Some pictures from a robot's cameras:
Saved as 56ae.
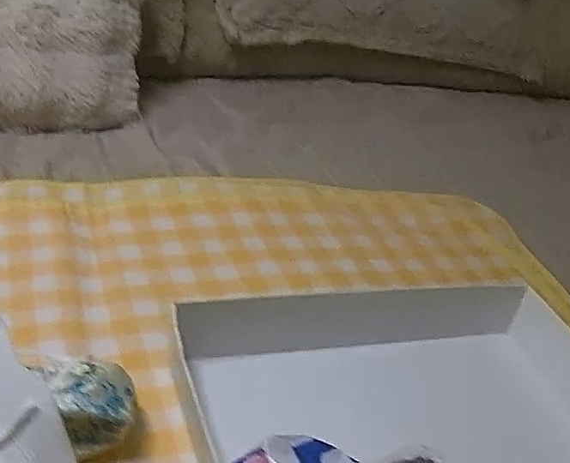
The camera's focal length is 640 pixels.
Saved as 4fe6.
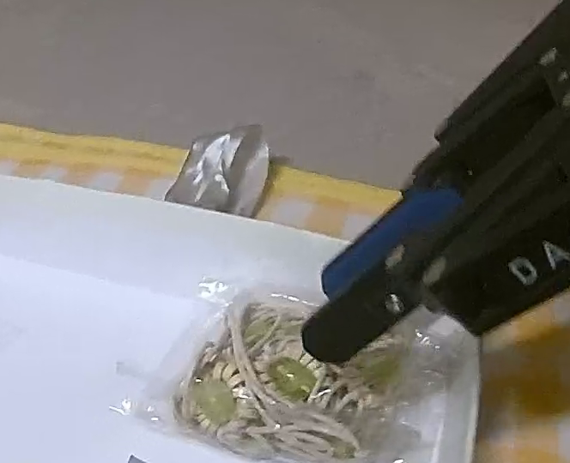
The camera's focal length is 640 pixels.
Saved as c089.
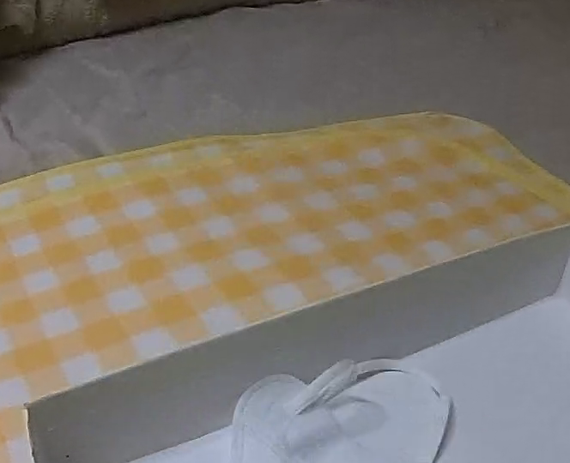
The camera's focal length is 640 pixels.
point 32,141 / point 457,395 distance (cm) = 39.3
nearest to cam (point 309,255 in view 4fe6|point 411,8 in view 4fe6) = point 309,255 in view 4fe6
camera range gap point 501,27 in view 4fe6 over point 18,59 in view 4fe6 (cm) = 10.8
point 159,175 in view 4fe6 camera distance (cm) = 38.6
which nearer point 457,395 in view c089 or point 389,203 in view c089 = point 457,395 in view c089
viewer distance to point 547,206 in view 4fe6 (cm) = 12.3
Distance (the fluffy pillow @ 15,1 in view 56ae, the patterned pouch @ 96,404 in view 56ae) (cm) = 55.4
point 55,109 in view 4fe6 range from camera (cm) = 46.2
